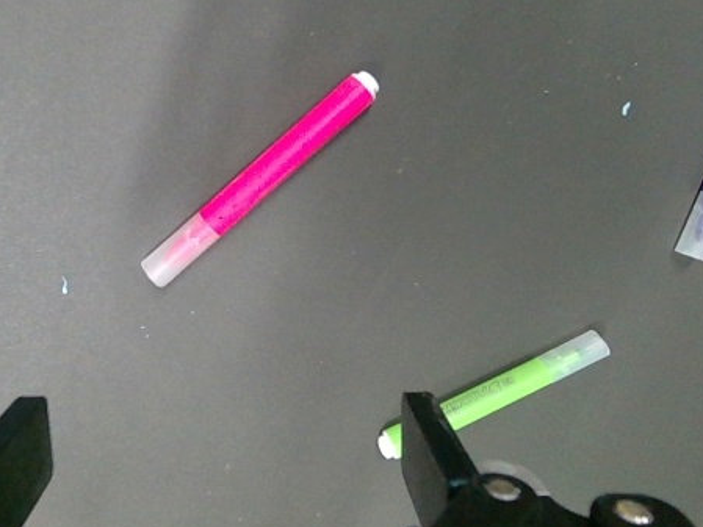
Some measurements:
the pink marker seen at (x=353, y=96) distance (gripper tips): 16 cm
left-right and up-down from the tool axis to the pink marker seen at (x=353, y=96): right: 5 cm; up: 10 cm
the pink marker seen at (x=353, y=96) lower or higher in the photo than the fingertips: higher
